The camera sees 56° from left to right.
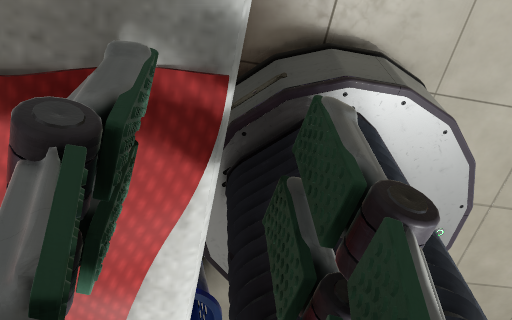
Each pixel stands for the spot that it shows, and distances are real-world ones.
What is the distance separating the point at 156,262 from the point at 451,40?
1054 millimetres

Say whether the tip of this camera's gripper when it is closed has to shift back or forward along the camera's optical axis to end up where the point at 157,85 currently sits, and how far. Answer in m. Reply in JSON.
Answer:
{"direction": "forward", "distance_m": 0.020}

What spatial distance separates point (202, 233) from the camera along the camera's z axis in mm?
199

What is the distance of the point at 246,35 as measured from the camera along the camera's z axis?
3.430 ft

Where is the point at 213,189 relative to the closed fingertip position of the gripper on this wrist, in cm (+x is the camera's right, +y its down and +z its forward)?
(-0.6, 0.8, 5.6)

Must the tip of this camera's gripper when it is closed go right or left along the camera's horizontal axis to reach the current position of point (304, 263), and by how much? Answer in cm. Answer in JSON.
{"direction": "right", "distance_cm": 2.4}

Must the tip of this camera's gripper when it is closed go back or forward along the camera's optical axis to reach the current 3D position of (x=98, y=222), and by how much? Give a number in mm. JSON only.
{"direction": "back", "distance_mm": 23}

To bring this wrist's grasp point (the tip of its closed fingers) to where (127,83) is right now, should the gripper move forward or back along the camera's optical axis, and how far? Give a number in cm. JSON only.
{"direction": "back", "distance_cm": 2.7}

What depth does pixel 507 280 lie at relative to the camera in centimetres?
152.5

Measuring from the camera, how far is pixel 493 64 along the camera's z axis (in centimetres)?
112.2

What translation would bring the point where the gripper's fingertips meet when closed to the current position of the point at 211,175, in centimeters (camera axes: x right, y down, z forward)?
(-0.5, 0.2, 4.7)

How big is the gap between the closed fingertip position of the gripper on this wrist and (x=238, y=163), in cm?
76.3

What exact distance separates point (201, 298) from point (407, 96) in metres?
0.627

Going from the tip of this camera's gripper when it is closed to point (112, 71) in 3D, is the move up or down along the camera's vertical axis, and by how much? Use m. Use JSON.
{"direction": "up", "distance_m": 0.025}

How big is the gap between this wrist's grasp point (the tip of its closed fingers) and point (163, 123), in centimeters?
3.9

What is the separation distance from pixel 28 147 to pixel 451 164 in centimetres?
96.5

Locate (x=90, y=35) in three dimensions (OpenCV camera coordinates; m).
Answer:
(-0.051, -0.039, 0.148)

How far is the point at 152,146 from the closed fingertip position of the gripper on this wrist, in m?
0.043

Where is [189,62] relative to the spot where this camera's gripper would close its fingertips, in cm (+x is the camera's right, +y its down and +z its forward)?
(-1.0, -3.6, 2.0)

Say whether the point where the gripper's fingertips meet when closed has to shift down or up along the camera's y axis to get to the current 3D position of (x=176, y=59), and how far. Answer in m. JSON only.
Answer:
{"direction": "up", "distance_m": 0.037}
